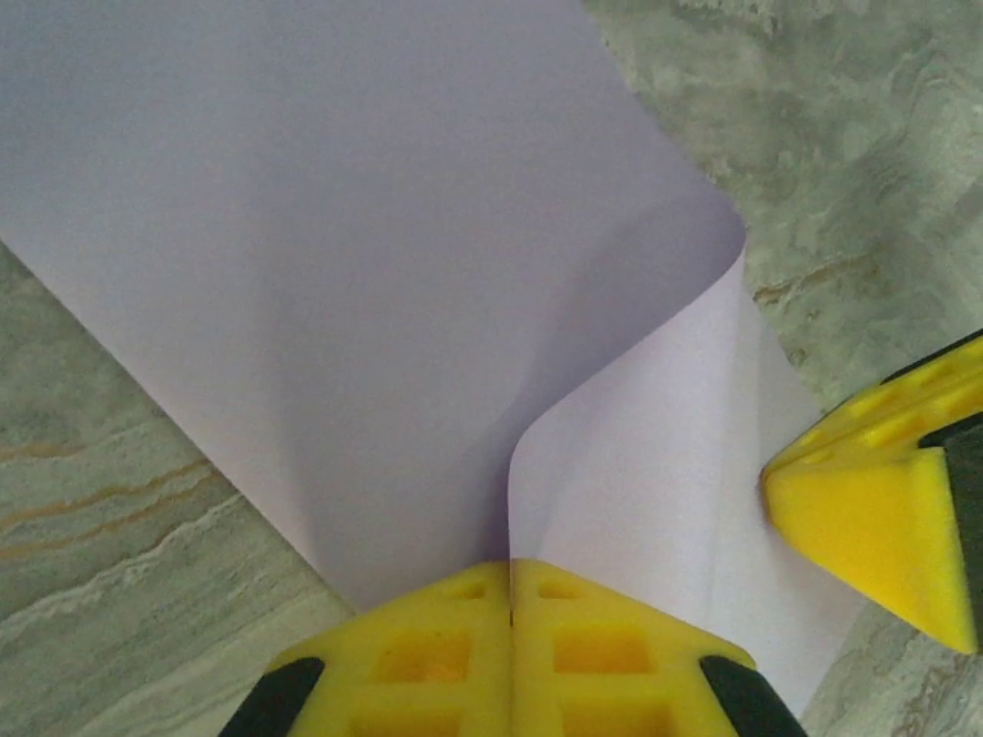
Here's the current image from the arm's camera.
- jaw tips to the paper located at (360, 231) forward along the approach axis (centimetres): 2.2
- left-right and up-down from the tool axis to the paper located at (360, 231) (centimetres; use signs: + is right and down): (-2.3, -5.1)
